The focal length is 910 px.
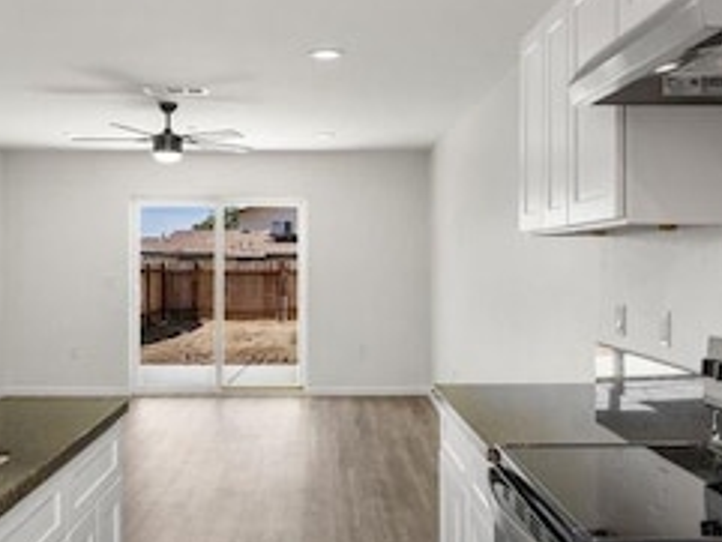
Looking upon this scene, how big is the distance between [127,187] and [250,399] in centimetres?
249

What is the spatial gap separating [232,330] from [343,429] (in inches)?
97.0

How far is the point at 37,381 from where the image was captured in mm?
9181

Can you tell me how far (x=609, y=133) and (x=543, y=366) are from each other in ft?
8.29

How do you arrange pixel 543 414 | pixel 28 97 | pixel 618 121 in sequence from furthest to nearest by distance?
pixel 28 97 > pixel 543 414 > pixel 618 121

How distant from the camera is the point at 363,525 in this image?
470cm

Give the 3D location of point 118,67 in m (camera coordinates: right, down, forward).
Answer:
(-1.37, -1.14, 5.04)

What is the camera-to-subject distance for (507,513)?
2.01 m

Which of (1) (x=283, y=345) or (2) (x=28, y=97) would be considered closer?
(2) (x=28, y=97)

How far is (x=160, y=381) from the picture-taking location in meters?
9.30

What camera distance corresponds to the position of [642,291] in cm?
324

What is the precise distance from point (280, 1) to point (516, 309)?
97.5 inches

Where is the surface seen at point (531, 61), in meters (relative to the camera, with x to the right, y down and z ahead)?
(0.61, -0.76, 3.29)

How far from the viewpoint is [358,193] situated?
9240mm

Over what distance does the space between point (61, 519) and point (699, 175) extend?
75.5 inches

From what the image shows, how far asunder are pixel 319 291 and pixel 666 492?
290 inches

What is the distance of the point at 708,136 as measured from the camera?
242 centimetres

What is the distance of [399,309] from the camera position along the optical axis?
927 centimetres

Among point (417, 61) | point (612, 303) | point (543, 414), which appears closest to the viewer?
point (543, 414)

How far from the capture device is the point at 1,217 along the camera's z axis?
9.07 meters

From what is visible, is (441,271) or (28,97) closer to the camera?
(28,97)

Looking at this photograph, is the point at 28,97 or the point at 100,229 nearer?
the point at 28,97

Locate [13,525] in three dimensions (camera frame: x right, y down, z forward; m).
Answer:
(-0.77, 0.56, 2.00)
